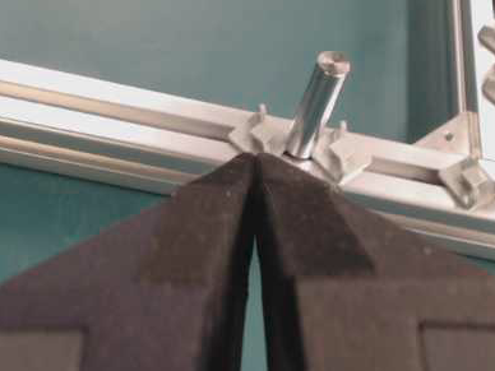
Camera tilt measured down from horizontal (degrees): 55°
